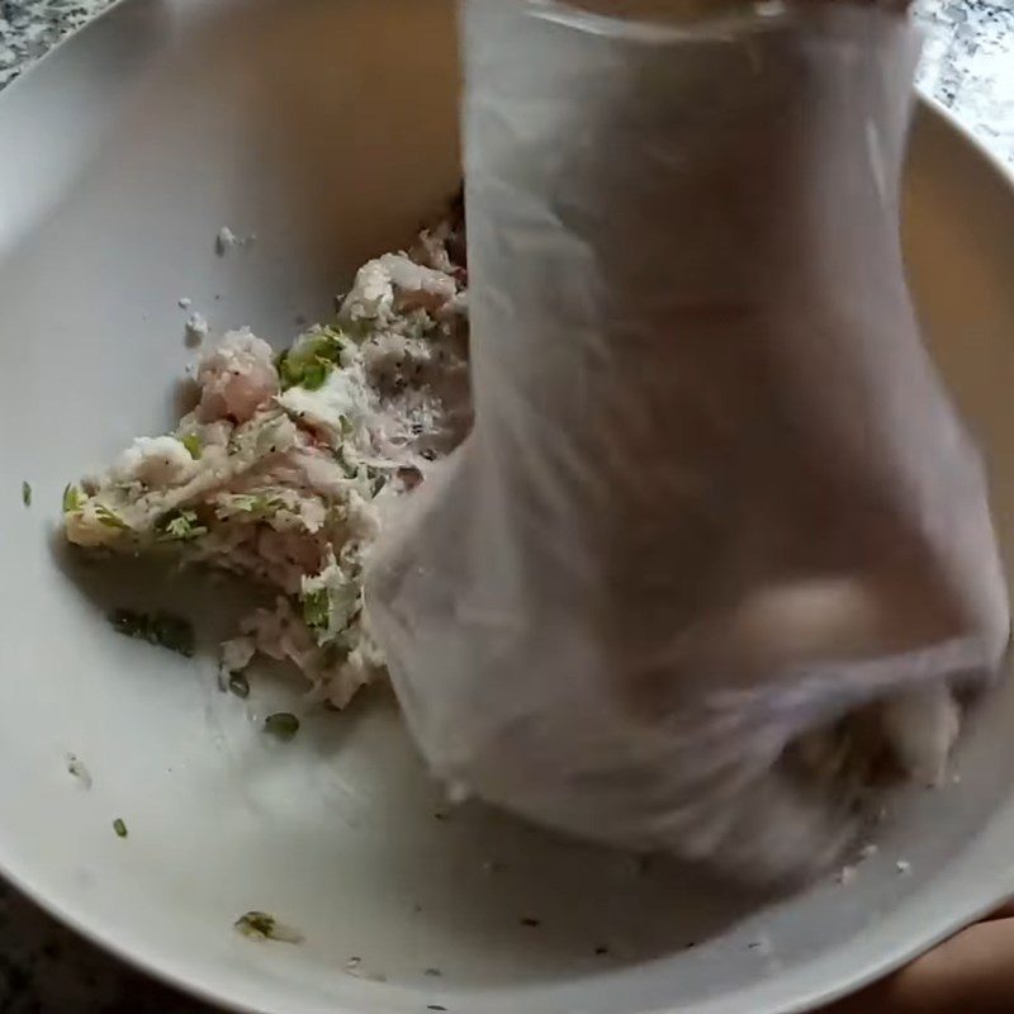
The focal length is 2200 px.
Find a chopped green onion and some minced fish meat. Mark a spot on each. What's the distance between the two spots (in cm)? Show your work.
Chopped green onion: at (156, 630), depth ≈ 49.5 cm
Minced fish meat: at (303, 459), depth ≈ 50.9 cm
Offset in the image plane ≈ 5.0 cm
Depth offset = 50.9 − 49.5 = 1.4 cm
Distance = √(offset in the image plane² + depth offset²) = √(5.0² + 1.4²) = 5.2 cm
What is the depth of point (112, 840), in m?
0.438
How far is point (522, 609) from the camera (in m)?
0.443
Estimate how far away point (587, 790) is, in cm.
44.7
